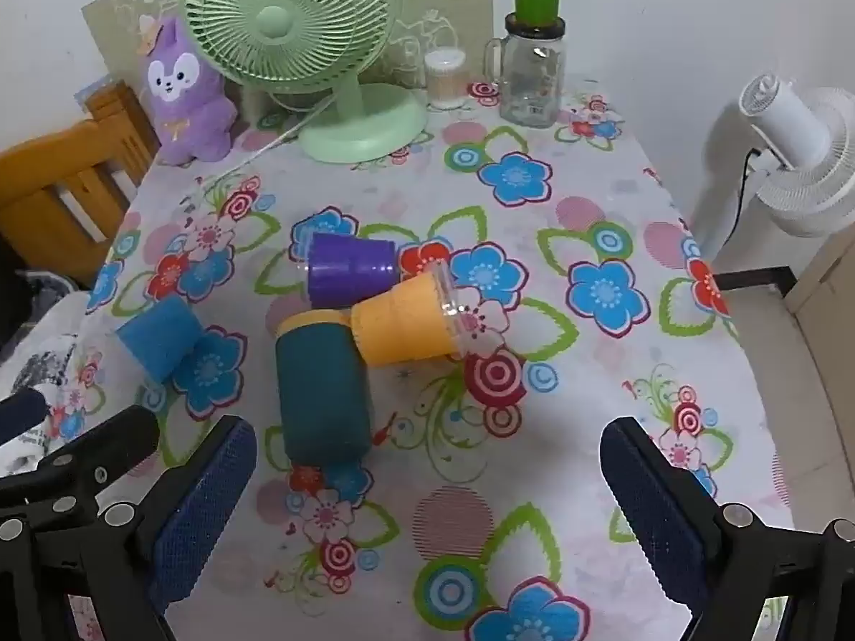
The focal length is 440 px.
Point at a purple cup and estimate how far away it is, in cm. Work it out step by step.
Pixel: (349, 269)
Edge pixels: (307, 270), (399, 270)
Apparent span = 399 − 307 = 92 px
Real span ≈ 7.6 cm
Distance from the camera = focal length × real span ÷ apparent span = 440 × 7.6 ÷ 92 = 36.3 cm
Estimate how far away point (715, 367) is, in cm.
32.8
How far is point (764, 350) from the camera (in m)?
1.077
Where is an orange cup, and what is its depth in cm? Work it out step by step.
Pixel: (404, 323)
Edge pixels: (353, 334), (456, 304)
Apparent span = √((456 − 353)² + (334 − 304)²) = 107 px
Real span ≈ 8.1 cm
Distance from the camera = focal length × real span ÷ apparent span = 440 × 8.1 ÷ 107 = 33.3 cm
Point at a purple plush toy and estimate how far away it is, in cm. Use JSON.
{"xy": [193, 117], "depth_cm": 50.7}
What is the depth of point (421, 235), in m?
0.442
